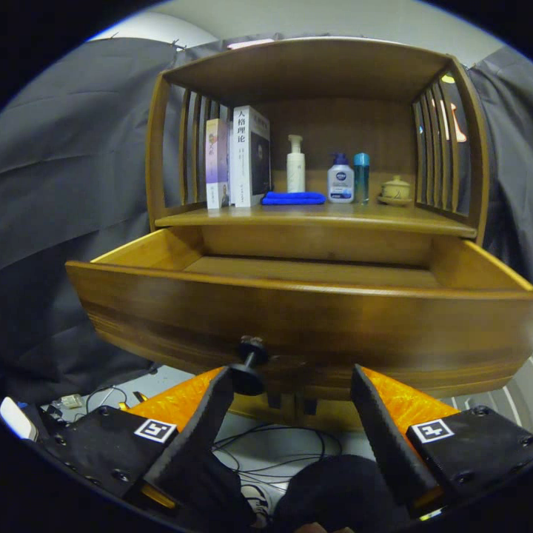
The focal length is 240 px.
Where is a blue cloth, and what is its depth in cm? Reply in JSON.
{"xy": [294, 198], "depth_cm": 49.9}
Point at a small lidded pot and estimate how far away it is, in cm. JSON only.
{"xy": [396, 189], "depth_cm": 50.2}
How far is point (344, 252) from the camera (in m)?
0.468
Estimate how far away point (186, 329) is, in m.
0.174
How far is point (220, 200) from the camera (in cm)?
48.9
